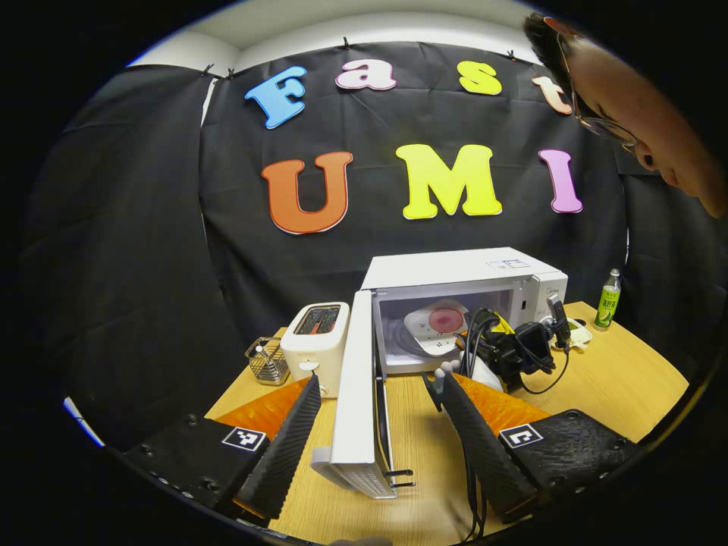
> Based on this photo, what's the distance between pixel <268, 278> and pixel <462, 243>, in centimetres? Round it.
65
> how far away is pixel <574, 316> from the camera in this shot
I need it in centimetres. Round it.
54
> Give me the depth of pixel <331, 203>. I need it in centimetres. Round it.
72
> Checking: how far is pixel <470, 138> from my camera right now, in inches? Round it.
25
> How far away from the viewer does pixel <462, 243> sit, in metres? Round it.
0.73
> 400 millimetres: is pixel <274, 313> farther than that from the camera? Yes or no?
Yes
